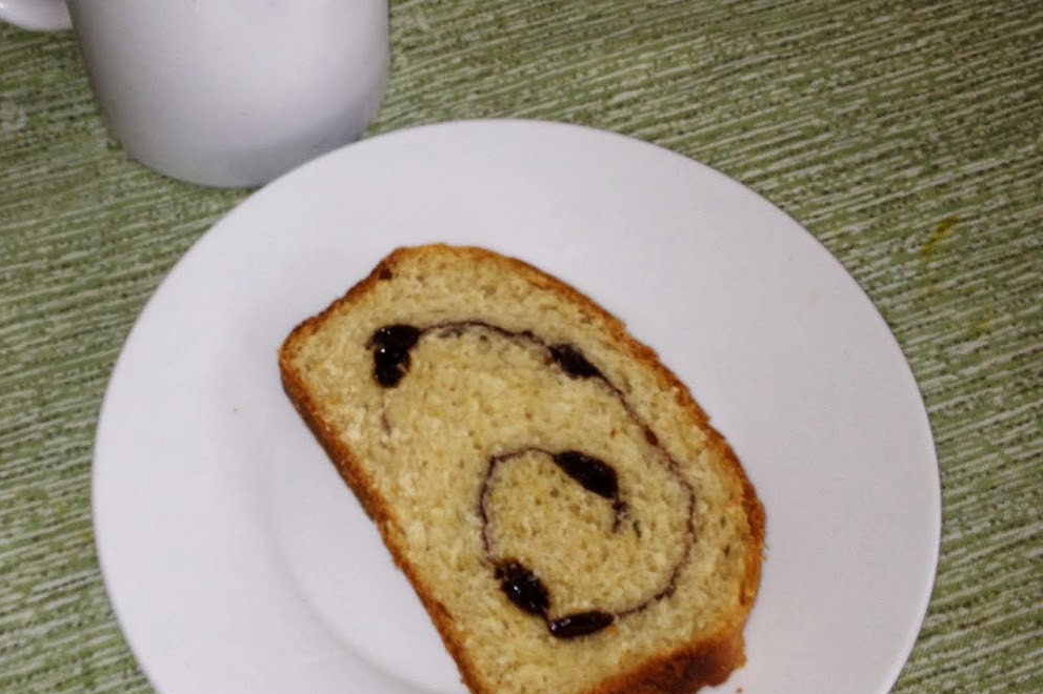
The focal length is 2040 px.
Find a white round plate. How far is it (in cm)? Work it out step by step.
Position in the image: (343, 613)
Endpoints: (100, 526), (936, 485)
Apparent size = √((936 − 100)² + (526 − 485)²) = 837 px
Actual size ≈ 18.1 cm
Distance from the camera = focal length × actual size / apparent size = 2040 × 18.1 / 837 = 44.1 cm
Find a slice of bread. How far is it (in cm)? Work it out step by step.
Position in the image: (534, 485)
Endpoints: (365, 280), (698, 687)
Apparent size = √((698 − 365)² + (687 − 280)²) = 526 px
Actual size ≈ 11.8 cm
Distance from the camera = focal length × actual size / apparent size = 2040 × 11.8 / 526 = 45.8 cm
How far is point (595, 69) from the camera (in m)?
0.543
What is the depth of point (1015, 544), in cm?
46.6
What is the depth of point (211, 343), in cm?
46.3
